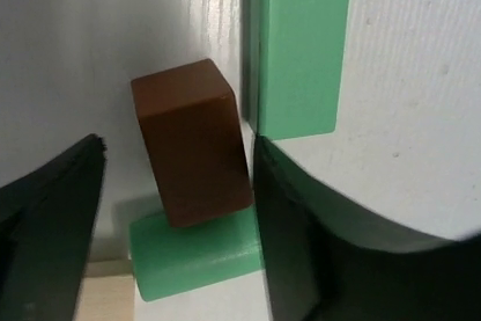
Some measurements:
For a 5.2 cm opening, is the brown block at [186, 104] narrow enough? yes
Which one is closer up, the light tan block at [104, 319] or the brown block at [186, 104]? brown block
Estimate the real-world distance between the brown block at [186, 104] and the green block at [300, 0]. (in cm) 4.9
